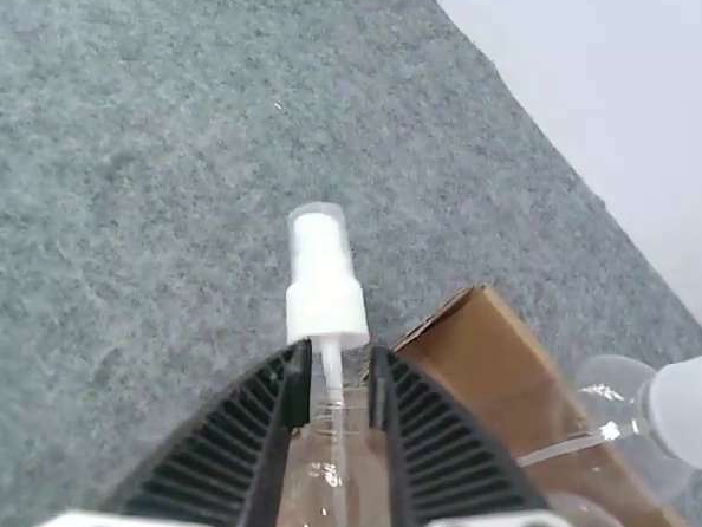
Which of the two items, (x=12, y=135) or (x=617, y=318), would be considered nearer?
(x=12, y=135)

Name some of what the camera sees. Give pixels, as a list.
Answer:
- clear bottle (330,457)

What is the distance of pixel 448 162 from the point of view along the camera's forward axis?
284 millimetres

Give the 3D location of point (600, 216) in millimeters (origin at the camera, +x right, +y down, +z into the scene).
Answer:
(148, -28, 311)

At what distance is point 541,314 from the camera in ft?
0.86

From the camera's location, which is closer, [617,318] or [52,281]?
[52,281]

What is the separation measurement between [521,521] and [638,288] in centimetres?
26.7

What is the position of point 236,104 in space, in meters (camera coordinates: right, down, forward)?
(-0.053, -0.073, 0.250)

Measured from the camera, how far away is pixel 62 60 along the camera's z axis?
22.8 centimetres

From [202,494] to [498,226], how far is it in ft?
0.75

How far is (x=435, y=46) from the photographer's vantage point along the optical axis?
0.32m

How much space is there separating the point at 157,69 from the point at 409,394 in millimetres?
201

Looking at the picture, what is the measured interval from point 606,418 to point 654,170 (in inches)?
8.28

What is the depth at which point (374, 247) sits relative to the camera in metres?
0.24

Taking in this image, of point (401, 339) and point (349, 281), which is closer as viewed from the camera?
point (349, 281)

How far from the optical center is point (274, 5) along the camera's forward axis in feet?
0.95

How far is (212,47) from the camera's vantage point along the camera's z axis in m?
0.26

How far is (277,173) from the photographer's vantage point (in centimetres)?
24.1
